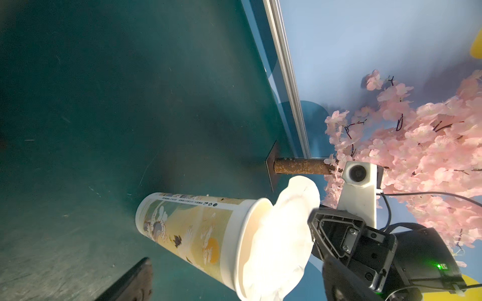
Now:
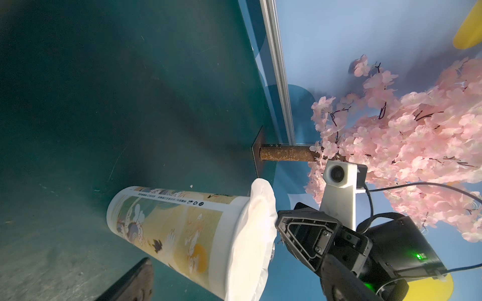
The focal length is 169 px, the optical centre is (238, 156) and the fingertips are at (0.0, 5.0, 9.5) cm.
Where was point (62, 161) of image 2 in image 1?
[105, 169]
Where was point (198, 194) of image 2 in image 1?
[213, 197]
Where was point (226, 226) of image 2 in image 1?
[235, 222]
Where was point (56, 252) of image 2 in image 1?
[96, 244]
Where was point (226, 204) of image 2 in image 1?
[236, 204]
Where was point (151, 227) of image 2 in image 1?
[172, 225]
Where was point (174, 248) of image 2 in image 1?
[192, 242]
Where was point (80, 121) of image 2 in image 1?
[119, 136]
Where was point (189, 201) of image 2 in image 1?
[205, 202]
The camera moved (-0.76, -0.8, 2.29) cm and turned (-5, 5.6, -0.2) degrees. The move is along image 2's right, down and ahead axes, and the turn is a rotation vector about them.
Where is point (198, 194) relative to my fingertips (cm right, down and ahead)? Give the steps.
Match in image 1: (213, 197)
Lens distortion: small
Corrected for the turn = (213, 197) rotated by (5, -5.6, 0.2) degrees = (196, 182)
Disparity in y = 182 - 194 = -12 px
Pixels from centre = 182 - 156 = 26 px
Depth = (focal length * move down - pixels from centre * move ahead) / disparity = (169 * (-0.8) - 26 * 2.29) / (-12) = (-135.2 - 59.54) / (-12) = -194.74 / (-12) = 16.2 cm
Right of the camera ≈ -3.8 cm
Down from the camera ≈ 3.3 cm
Offset = (right, down, depth) - fingertips = (-3.8, 3.3, 16.2) - (0.0, 5.0, 9.5) = (-3.8, -1.7, 6.7) cm
Would closing now pinch that exact spot? no
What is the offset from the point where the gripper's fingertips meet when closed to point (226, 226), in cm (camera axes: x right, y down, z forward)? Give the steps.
Match in image 1: (235, 222)
Lens distortion: small
Corrected for the turn = (235, 222) rotated by (5, -5.6, 0.2) degrees = (219, 206)
Disparity in y = 206 - 226 = -20 px
Pixels from centre = 206 - 156 = 50 px
Depth = (focal length * move down - pixels from centre * move ahead) / disparity = (169 * (-0.8) - 50 * 2.29) / (-20) = (-135.2 - 114.5) / (-20) = -249.7 / (-20) = 12.5 cm
Right of the camera ≈ -0.9 cm
Down from the camera ≈ 4.8 cm
Offset = (right, down, depth) - fingertips = (-0.9, 4.8, 12.5) - (0.0, 5.0, 9.5) = (-0.9, -0.2, 3.0) cm
Would closing now pinch that exact spot? no
